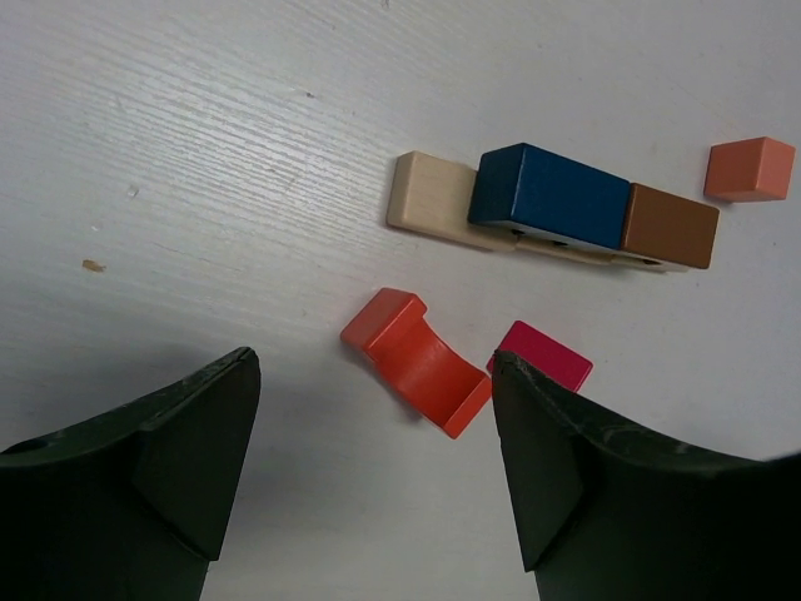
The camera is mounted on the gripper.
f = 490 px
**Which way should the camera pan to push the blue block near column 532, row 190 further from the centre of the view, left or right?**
left

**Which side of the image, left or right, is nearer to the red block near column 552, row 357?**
right

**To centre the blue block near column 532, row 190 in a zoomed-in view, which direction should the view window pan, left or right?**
right

